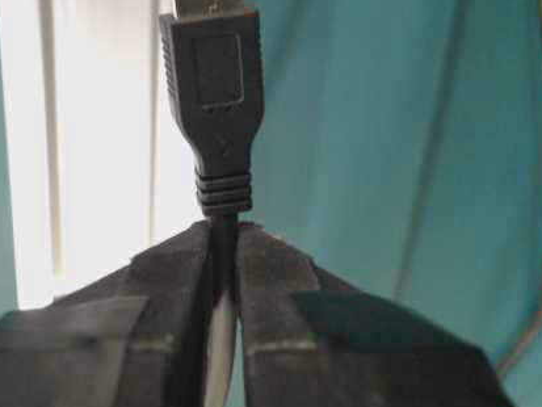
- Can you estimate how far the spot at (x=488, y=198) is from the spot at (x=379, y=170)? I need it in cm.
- 4.9 cm
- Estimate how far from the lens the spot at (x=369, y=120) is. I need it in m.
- 0.299 m
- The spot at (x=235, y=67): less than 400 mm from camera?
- yes
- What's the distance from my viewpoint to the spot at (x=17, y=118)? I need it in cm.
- 24.5 cm
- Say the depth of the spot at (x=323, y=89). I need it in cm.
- 28.9 cm
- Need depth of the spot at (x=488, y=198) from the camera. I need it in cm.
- 33.0 cm
